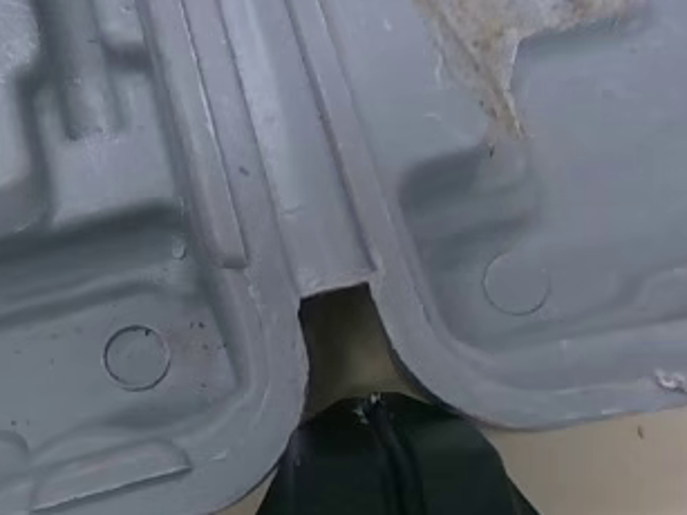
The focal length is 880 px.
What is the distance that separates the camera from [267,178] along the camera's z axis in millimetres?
97

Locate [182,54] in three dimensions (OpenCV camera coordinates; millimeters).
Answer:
(-19, -24, 105)

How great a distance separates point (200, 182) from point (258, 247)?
0.037ft

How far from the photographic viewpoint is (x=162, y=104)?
4.21 inches

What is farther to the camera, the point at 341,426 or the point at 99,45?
the point at 99,45

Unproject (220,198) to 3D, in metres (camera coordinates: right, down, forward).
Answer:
(-0.014, -0.006, 0.097)

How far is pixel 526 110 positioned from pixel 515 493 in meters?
0.059

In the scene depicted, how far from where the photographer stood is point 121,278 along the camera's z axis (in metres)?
0.107

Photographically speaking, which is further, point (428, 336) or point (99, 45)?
point (99, 45)

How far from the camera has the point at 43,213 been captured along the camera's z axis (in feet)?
0.346

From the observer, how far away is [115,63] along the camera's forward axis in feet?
0.373

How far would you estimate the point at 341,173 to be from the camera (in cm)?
9.6

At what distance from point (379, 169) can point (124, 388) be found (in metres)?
0.040

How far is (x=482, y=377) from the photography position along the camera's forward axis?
88mm

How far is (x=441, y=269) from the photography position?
4.03 inches

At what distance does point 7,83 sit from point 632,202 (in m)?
0.078

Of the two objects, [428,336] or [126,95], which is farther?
[126,95]

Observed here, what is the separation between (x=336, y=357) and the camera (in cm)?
10.0

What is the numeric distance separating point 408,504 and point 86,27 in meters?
0.079

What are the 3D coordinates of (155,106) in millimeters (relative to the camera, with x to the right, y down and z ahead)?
(-23, -18, 108)

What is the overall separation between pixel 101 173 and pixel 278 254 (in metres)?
0.029
